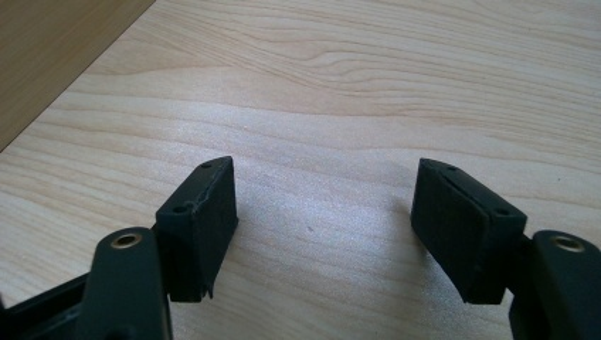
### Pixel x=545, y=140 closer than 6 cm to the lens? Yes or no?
no

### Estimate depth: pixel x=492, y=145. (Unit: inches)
Its depth is about 4.8 in.

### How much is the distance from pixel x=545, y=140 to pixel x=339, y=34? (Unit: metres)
~0.101 m

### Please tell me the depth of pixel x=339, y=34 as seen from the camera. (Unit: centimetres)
Pixel x=339, y=34 sits about 15.3 cm away.

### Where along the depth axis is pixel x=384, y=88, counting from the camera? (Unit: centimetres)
Close to 13.6 cm.

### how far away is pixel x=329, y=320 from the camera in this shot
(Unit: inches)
Around 3.6 in.

